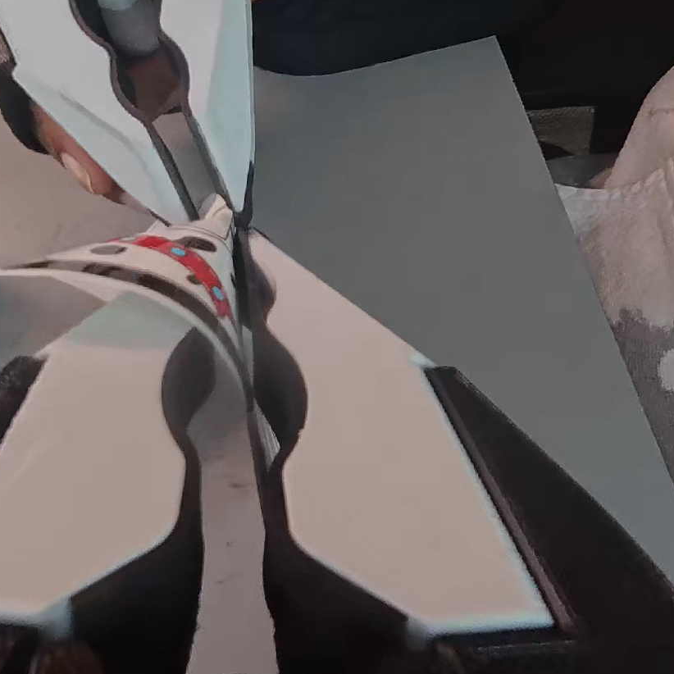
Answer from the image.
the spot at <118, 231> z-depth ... 27.2 centimetres
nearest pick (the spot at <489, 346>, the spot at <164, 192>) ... the spot at <164, 192>
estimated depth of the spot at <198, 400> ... 11.5 centimetres
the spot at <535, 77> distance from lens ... 42.2 centimetres
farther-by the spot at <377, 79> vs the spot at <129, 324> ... 22.5 centimetres
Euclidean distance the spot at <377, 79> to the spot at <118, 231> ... 14.9 centimetres
